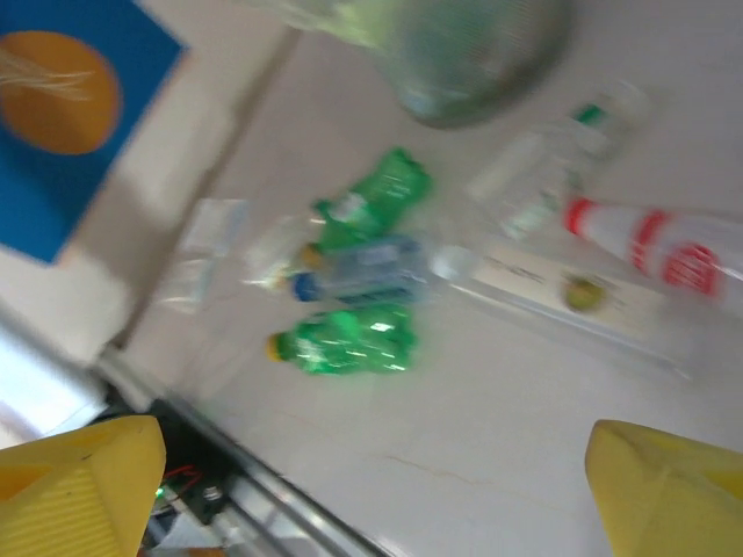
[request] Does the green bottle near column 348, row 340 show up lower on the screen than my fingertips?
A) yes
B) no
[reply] B
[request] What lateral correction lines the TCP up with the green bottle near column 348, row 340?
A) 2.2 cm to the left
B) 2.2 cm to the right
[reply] A
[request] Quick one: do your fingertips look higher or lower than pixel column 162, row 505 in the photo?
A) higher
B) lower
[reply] A
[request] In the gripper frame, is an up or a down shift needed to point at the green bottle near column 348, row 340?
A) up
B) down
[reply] B
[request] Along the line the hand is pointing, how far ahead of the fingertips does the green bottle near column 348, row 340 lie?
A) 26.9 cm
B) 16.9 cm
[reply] A
